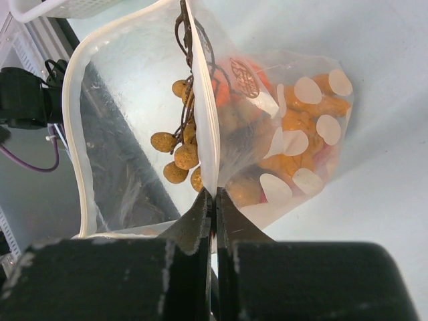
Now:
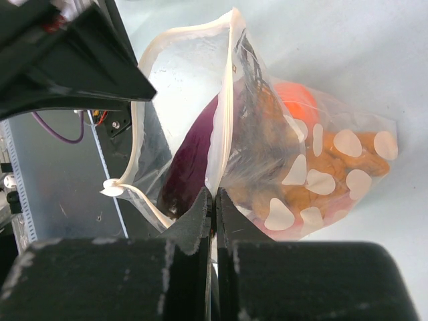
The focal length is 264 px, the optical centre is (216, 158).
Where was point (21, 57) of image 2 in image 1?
out of view
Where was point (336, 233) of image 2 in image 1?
[325, 206]
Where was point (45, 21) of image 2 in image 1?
moved
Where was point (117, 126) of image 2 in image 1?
[92, 146]
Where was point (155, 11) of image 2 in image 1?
[106, 22]
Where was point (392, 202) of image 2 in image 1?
[372, 164]
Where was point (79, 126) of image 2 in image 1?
[53, 153]
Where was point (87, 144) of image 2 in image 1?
[64, 169]
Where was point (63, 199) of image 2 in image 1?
[50, 230]
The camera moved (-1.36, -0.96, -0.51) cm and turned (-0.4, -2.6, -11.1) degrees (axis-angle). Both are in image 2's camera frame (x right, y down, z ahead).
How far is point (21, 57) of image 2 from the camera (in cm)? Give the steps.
In image 1: out of view, so can't triangulate
Estimated depth ≈ 15.8 cm
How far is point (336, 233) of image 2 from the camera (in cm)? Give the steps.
In image 1: (325, 206)
Lens distortion: small
Without the rotation = (325, 206) rotated by (0.4, 2.6, 11.1) degrees = (328, 227)
Parallax in x = 328 - 336 = -8 px, too small to triangulate
Estimated depth ≈ 31.9 cm
